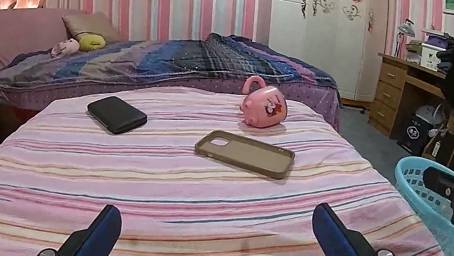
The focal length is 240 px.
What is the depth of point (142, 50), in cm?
137.2
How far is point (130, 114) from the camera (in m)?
0.443
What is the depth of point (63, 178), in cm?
27.3
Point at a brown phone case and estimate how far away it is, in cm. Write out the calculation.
Position in the image: (254, 155)
Edges: (201, 139), (291, 167)
Span in pixels = sqrt((291 - 201)**2 + (167 - 139)**2) = 94 px
Actual span ~ 15.1 cm
Distance = focal length * actual span / span in pixels = 240 * 15.1 / 94 = 38.6 cm
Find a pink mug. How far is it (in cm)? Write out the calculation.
Position in the image: (264, 107)
Edges: (244, 99), (286, 105)
Span in pixels = sqrt((286 - 244)**2 + (105 - 99)**2) = 42 px
Actual span ~ 8.2 cm
Distance = focal length * actual span / span in pixels = 240 * 8.2 / 42 = 46.9 cm
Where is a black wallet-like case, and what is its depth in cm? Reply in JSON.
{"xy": [119, 117], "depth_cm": 42.9}
